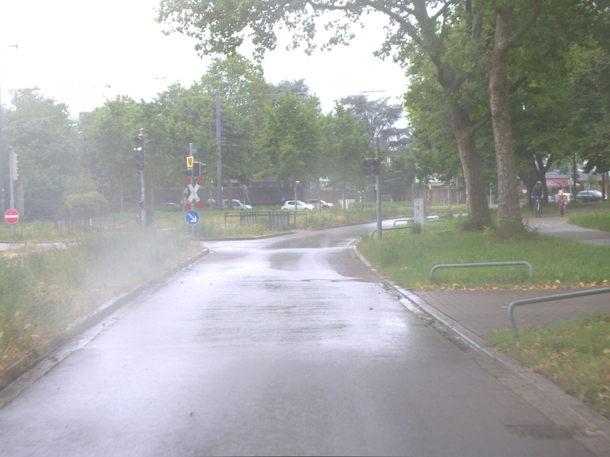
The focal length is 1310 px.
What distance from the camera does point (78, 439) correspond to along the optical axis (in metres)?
8.39

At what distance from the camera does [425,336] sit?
1463cm

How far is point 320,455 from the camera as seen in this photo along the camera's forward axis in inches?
316

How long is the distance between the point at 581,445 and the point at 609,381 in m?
2.15

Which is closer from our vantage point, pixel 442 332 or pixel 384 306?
pixel 442 332

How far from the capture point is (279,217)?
6708 centimetres

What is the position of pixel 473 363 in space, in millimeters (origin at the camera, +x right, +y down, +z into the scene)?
(1603, 1277, 12426)

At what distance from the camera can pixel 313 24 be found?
130ft

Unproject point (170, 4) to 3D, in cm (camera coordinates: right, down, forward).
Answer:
(-376, -622, 3643)

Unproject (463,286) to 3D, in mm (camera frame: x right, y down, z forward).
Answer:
(2611, 946, 21620)

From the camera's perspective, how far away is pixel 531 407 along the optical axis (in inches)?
384

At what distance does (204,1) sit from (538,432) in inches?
1092

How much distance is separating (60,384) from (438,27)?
26.4m

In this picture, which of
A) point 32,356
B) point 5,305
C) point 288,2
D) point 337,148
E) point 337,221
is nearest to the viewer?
point 32,356

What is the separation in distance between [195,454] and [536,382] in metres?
4.11

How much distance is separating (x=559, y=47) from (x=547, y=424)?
31.7 m

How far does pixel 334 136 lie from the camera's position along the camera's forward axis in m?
69.8

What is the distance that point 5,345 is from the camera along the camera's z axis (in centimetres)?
1020

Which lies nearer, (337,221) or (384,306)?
(384,306)

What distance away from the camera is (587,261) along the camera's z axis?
77.8 feet

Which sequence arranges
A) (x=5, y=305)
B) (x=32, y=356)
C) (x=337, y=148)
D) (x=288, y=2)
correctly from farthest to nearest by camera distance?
1. (x=337, y=148)
2. (x=288, y=2)
3. (x=5, y=305)
4. (x=32, y=356)

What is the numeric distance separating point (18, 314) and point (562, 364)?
487 cm
